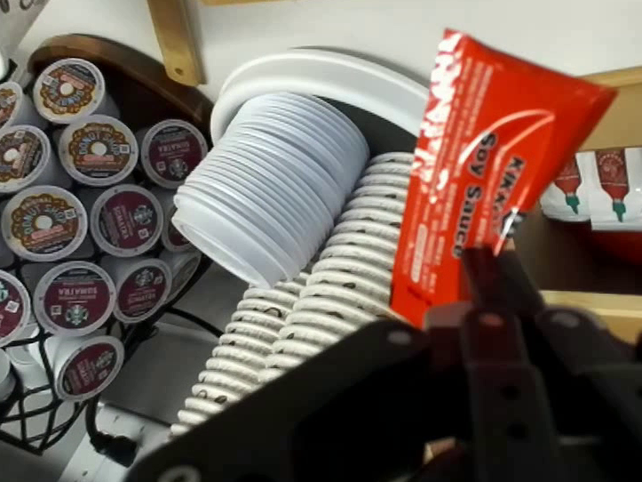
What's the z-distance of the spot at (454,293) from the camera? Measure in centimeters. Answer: 16.9 centimeters
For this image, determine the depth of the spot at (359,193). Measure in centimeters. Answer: 41.3 centimeters
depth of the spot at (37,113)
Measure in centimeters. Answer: 46.3 centimeters
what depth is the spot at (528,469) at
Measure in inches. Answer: 3.1 inches
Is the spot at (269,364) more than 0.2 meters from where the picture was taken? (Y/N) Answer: Y
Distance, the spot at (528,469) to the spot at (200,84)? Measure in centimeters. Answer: 44.9 centimeters
